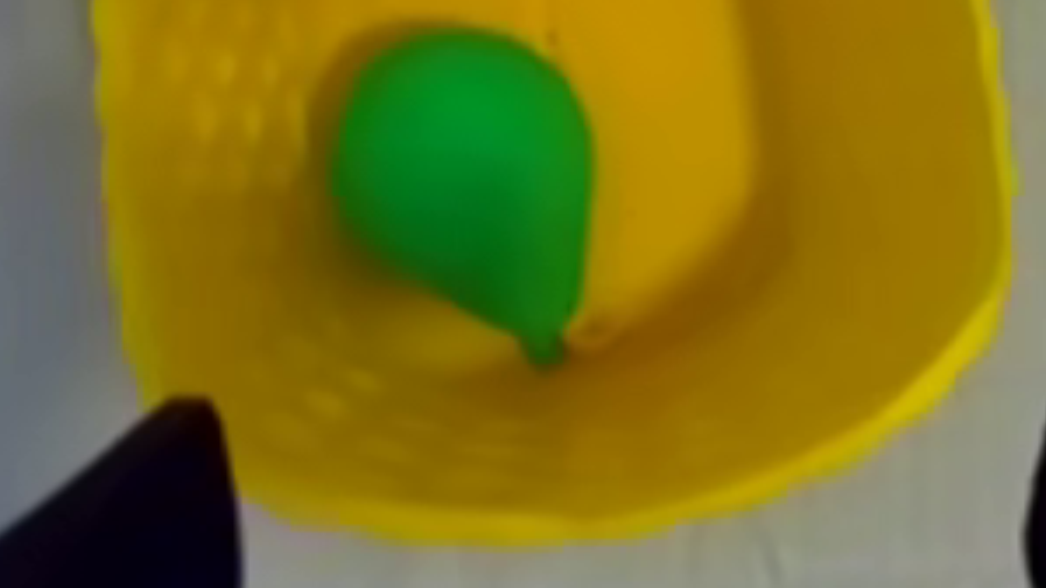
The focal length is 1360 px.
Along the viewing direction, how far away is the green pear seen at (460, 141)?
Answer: about 359 millimeters
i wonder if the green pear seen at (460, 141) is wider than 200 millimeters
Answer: no
